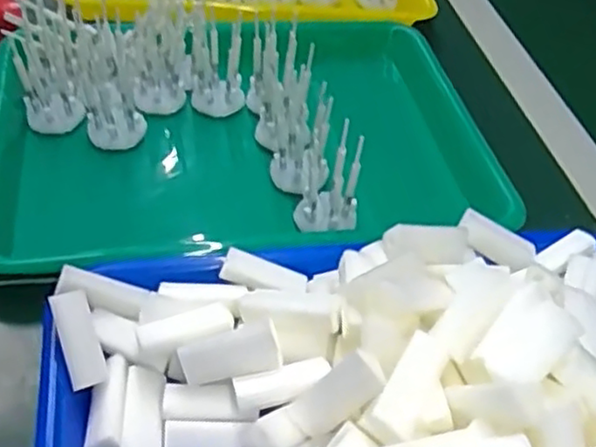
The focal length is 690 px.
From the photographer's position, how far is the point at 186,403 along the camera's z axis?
324mm

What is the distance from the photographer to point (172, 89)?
49.3cm

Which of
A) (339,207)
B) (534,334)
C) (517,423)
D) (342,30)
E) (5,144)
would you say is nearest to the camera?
(517,423)

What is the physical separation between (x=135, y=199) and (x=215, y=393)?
182 millimetres

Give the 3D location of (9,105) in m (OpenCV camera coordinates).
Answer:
(-0.203, -0.083, 0.480)

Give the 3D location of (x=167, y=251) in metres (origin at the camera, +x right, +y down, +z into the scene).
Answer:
(-0.072, 0.016, 0.377)

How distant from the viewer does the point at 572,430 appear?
27.6 cm

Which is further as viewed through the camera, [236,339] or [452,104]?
[452,104]

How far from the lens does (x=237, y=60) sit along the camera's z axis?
0.49m

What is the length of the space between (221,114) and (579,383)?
312 mm

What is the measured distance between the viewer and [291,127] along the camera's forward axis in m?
0.46

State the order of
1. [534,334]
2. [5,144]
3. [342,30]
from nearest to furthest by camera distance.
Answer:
[534,334]
[5,144]
[342,30]

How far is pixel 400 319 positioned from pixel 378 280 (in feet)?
0.07

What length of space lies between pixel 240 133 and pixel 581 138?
0.55 m

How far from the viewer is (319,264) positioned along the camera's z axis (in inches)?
15.13

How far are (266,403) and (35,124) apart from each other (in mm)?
268

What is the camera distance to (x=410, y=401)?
299 millimetres

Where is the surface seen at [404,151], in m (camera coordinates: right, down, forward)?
(0.095, -0.064, 0.615)

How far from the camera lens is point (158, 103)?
1.610 ft

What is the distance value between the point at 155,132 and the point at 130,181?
0.143ft

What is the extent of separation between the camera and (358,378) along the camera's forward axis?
1.000 feet

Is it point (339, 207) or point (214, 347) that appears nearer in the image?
point (214, 347)

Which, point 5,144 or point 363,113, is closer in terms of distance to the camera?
point 5,144
